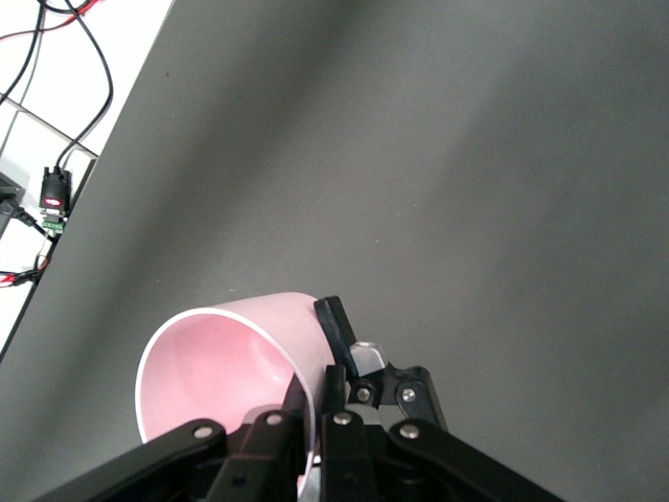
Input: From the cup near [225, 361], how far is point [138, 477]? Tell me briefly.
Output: I get 110 millimeters.
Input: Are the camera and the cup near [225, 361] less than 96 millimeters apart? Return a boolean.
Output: False
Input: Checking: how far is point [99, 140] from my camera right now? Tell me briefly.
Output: 541 millimeters.
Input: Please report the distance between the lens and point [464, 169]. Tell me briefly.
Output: Approximately 493 millimeters.
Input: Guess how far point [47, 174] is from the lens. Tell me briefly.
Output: Depth: 548 millimeters.
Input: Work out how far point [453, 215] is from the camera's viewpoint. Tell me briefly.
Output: The depth is 506 millimeters.
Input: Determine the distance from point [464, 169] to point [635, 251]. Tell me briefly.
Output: Estimated: 232 millimeters.
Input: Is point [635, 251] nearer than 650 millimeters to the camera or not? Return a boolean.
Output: True
